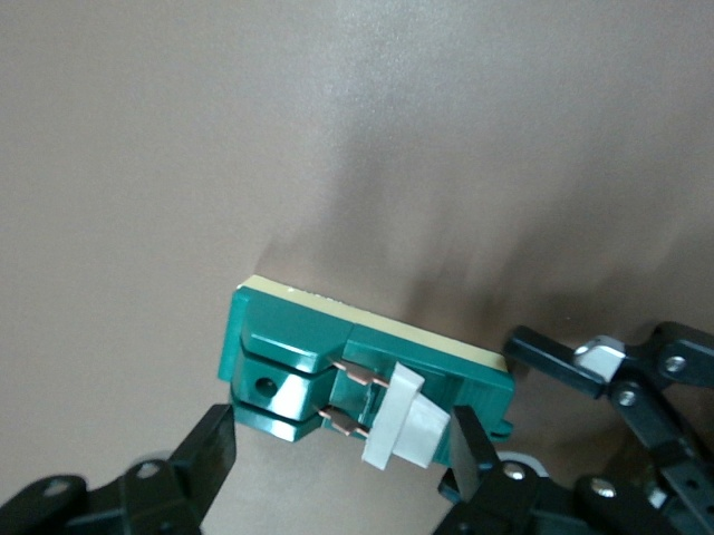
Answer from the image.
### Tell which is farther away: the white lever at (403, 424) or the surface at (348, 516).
the surface at (348, 516)

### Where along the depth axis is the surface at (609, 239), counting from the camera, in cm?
roughly 16.7 cm

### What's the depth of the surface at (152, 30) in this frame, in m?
roughly 0.175 m

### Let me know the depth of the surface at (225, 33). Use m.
roughly 0.171 m

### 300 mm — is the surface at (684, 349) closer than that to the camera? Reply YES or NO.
YES

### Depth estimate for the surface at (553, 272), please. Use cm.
roughly 17.4 cm

